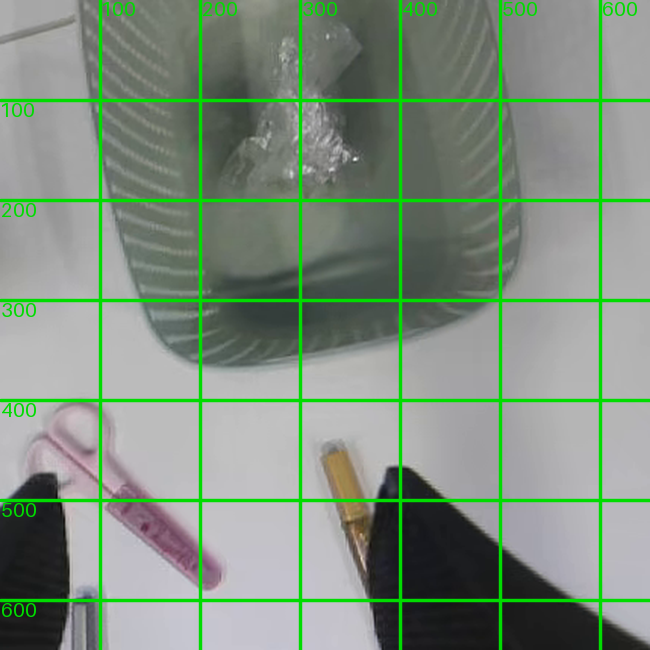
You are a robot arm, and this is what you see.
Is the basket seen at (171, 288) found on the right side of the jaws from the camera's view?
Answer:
No.
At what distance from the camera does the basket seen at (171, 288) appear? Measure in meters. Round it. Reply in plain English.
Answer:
From where the picture was taken, the basket seen at (171, 288) is about 0.33 meters away.
